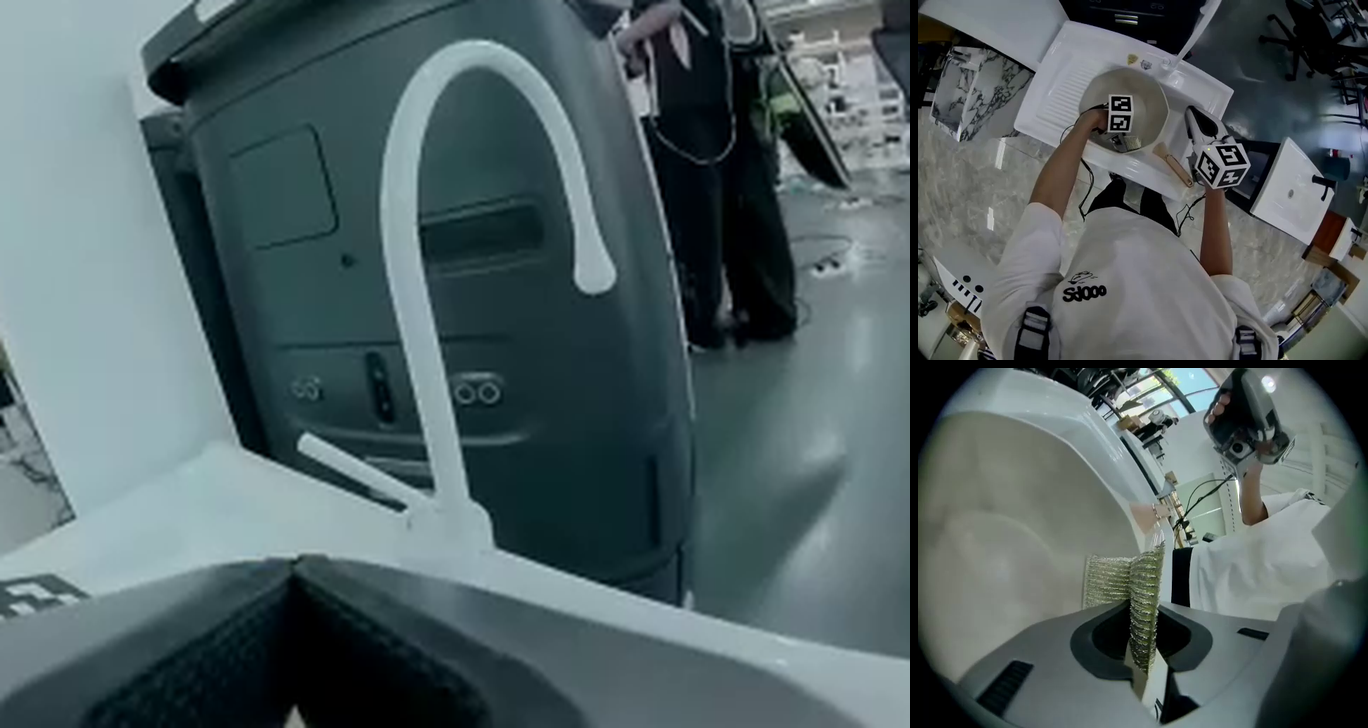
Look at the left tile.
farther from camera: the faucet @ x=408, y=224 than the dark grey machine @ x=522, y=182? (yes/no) no
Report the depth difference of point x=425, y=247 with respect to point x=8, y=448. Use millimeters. about -215 millimetres
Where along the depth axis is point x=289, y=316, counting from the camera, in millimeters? about 612 millimetres
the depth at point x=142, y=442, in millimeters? about 597 millimetres
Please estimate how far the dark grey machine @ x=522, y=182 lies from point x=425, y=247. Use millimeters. about 114 millimetres
